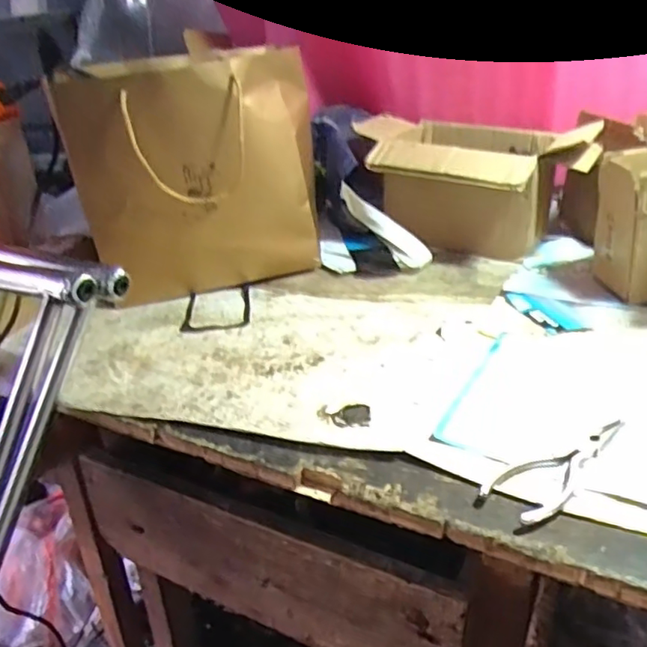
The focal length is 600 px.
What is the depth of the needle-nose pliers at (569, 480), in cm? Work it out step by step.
Edges: (479, 490), (624, 424)
Physical size across the view ≈ 12.0 cm
Size in pixels = √((624 − 479)² + (490 − 424)²) = 159 px
Distance = focal length × physical size ÷ size in pixels = 600 × 12.0 ÷ 159 = 45.3 cm
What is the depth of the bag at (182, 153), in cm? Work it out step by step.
Edges: (188, 30), (244, 286)
Physical size across the view ≈ 32.3 cm
Size in pixels = √((244 − 188)² + (286 − 30)²) = 262 px
Distance = focal length × physical size ÷ size in pixels = 600 × 32.3 ÷ 262 = 74.0 cm
